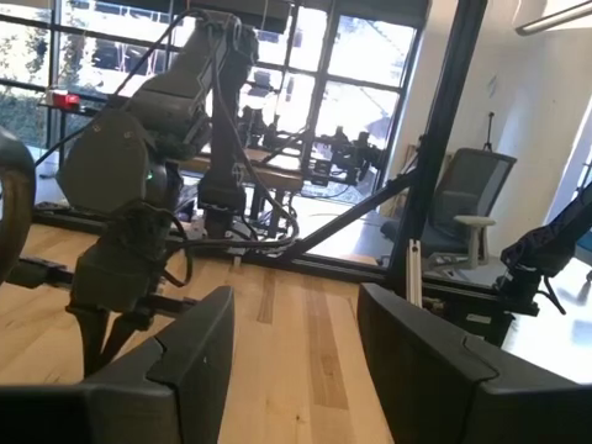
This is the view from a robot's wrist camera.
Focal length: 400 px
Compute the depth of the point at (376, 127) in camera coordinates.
roughly 4.52m
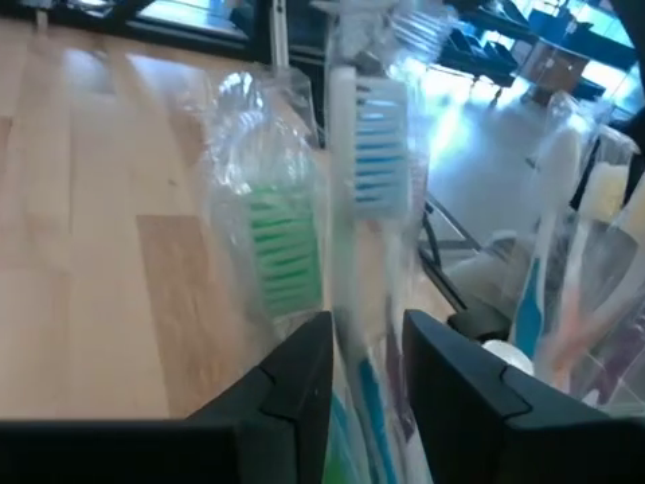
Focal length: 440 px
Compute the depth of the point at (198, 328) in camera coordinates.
roughly 0.27m
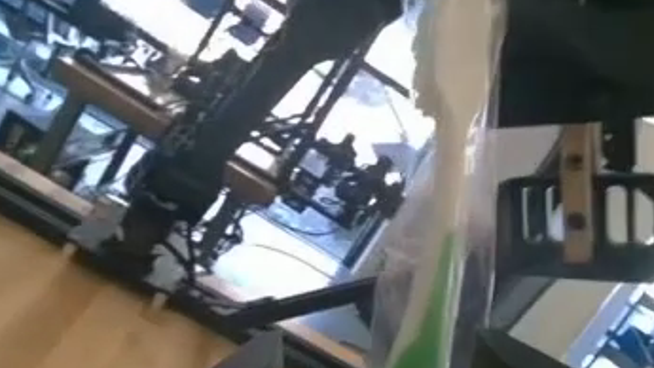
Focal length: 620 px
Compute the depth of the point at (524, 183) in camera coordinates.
roughly 0.22m
